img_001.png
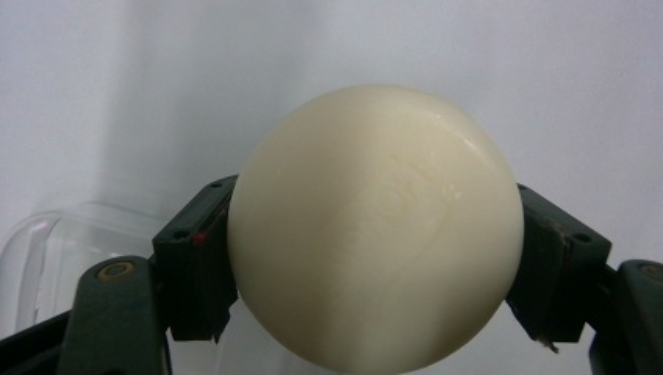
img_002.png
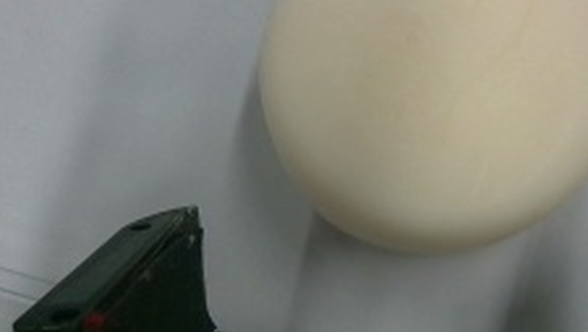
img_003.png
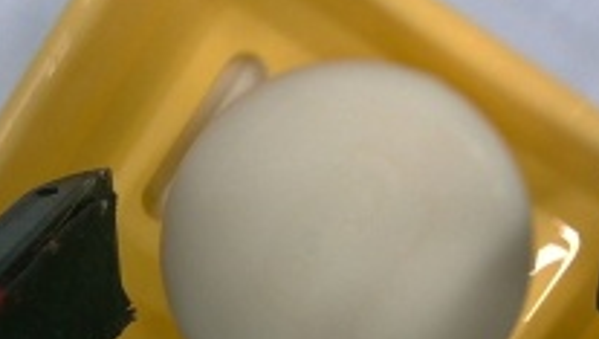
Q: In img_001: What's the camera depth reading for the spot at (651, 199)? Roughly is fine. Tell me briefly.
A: I'd estimate 0.13 m.
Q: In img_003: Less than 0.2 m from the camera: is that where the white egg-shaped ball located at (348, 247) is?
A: yes
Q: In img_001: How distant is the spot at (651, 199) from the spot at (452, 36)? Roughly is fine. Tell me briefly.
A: Roughly 0.10 m.
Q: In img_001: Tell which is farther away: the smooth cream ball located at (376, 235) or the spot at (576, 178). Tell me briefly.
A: the spot at (576, 178)
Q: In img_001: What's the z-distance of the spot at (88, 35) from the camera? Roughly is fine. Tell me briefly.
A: Looks like 0.13 m.
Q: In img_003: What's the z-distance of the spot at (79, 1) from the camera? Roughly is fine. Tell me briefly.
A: Around 0.12 m.
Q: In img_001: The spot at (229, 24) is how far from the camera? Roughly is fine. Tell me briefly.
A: Approximately 0.13 m.
